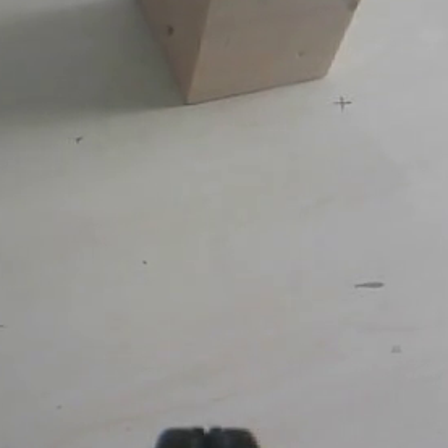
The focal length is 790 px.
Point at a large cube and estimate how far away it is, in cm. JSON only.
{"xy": [243, 28], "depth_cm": 35.7}
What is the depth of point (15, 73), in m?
0.383
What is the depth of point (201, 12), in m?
0.346
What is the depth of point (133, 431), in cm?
31.1
